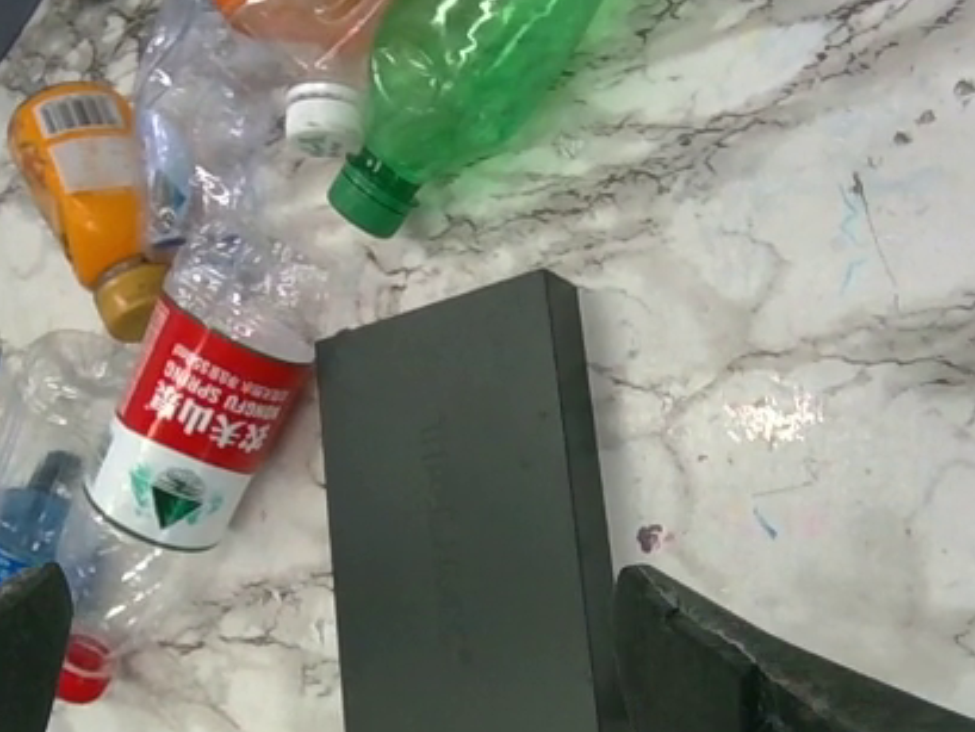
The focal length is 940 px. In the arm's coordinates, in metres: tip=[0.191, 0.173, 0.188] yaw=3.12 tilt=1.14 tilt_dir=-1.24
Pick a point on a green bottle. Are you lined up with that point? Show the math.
Green bottle: pixel (477, 34)
Going straight down, the gripper lands at: (706, 599)
Error right in the image ≈ -0.042 m
Error up in the image ≈ 0.180 m
Image right, in the arm's axes = (cos(yaw), sin(yaw)) = (cos(3.12), sin(3.12)) = (-1.000, 0.022)
Image up, in the arm's axes = (-sin(yaw), cos(yaw)) = (-0.022, -1.000)
Move = error right × image right + error up × image up = -0.042 × (-1.000, 0.022) + 0.180 × (-0.022, -1.000) = (0.038, -0.181) m
Goal = tip + move = (0.191, 0.173) + (0.038, -0.181) = (0.229, -0.008) m
Distance to move = √(0.038² + (-0.181)²) = 0.185 m
Lined up (within 0.02 m)? 0.185 ≥ 0.02, so no
